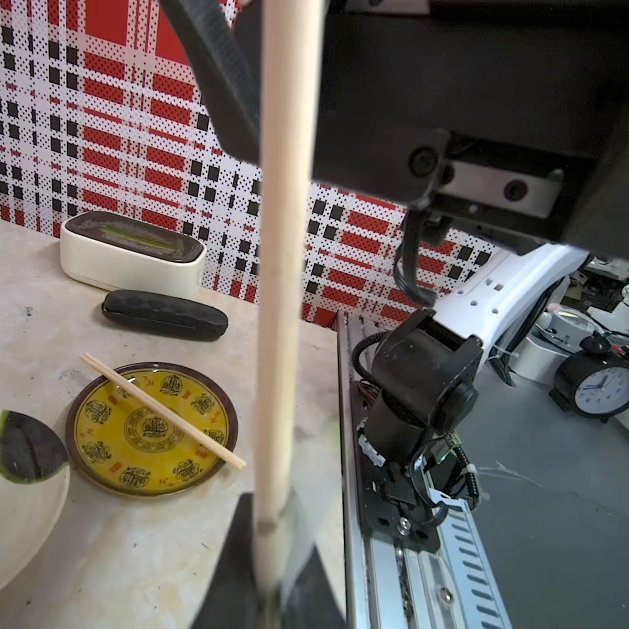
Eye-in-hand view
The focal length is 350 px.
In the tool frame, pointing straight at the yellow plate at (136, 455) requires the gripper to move down.
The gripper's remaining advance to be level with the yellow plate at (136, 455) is 6 in.
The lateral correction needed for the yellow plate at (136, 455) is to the left.
